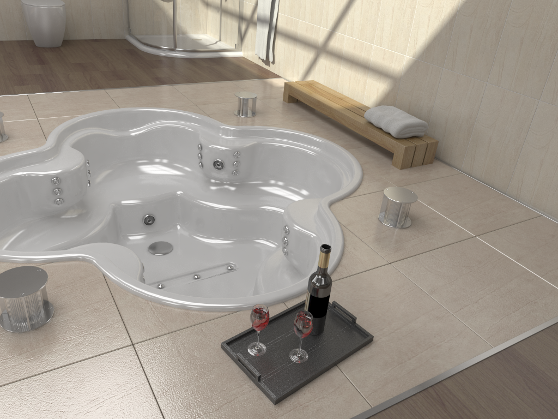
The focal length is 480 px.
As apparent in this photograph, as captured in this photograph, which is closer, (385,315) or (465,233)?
(385,315)

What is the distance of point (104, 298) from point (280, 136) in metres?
1.74

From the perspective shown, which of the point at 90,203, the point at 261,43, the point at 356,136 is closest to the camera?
the point at 90,203

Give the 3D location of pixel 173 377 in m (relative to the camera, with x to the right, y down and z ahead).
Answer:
(-0.29, 0.46, 1.32)

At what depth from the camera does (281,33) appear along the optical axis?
13.4ft

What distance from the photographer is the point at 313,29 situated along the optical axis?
3.70 m

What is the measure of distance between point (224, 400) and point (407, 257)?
3.23ft

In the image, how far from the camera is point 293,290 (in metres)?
1.66

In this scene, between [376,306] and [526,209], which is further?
[526,209]

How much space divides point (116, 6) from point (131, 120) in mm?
2316

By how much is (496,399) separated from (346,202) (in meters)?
1.14

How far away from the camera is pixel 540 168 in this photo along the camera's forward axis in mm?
2339

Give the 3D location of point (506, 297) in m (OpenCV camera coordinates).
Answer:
(0.83, 0.32, 1.76)

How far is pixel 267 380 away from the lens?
133 cm

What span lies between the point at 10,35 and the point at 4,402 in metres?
4.28

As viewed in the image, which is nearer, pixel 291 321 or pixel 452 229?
pixel 291 321

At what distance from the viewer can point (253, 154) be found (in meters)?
3.00

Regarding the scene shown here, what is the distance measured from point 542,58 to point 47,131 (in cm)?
258

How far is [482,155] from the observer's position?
103 inches

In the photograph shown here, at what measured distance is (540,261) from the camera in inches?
78.6

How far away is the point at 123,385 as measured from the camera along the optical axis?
128 cm

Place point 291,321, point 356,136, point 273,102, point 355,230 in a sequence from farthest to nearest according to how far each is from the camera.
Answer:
1. point 273,102
2. point 356,136
3. point 355,230
4. point 291,321

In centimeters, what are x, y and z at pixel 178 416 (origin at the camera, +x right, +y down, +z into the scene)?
(-25, 52, 122)
